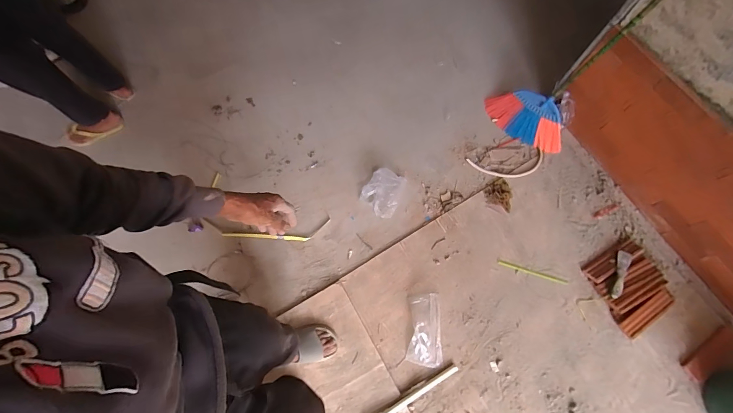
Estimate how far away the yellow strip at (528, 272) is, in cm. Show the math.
Edges: (497, 261), (568, 283)
Actual size ≈ 28.3 cm
Size in the image = √((568 - 497)² + (283 - 261)²) = 74 px
Focal length ≈ 320 px
Depth = focal length · actual size / size in the image = 320 · 28.3 / 74 = 122.4 cm
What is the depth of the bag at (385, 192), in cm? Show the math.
Edges: (398, 175), (375, 215)
Actual size ≈ 18.4 cm
Size in the image = √((398 - 375)² + (215 - 175)²) = 46 px
Depth = focal length · actual size / size in the image = 320 · 18.4 / 46 = 128.0 cm
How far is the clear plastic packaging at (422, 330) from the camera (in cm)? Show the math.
Edges: (424, 293), (423, 367)
Actual size ≈ 26.3 cm
Size in the image = √((424 - 423)² + (367 - 293)²) = 74 px
Depth = focal length · actual size / size in the image = 320 · 26.3 / 74 = 113.7 cm
